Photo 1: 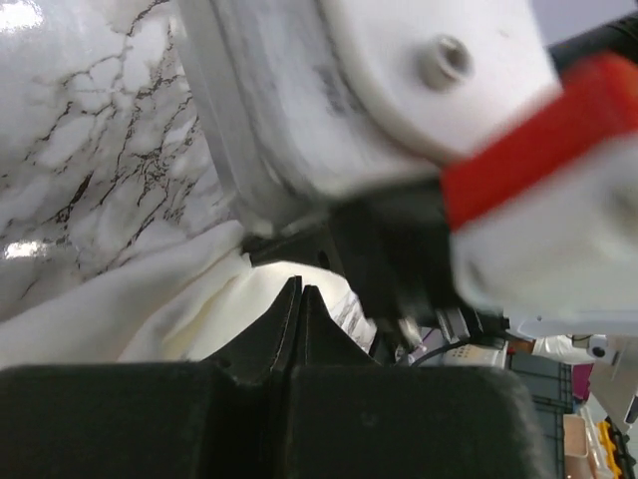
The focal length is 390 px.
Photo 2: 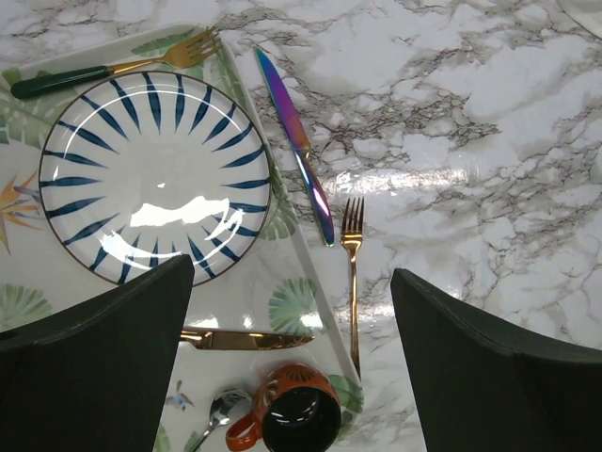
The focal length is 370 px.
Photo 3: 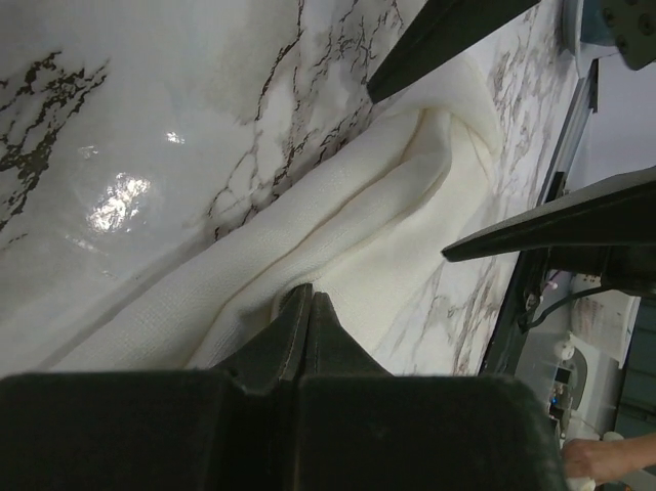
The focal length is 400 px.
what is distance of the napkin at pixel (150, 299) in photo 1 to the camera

15.2 cm.

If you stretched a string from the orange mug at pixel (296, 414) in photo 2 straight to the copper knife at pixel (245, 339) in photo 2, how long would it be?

8.7 cm.

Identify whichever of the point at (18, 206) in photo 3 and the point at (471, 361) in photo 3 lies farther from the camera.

The point at (471, 361) in photo 3.

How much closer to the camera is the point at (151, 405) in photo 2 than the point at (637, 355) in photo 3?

194.2 cm.

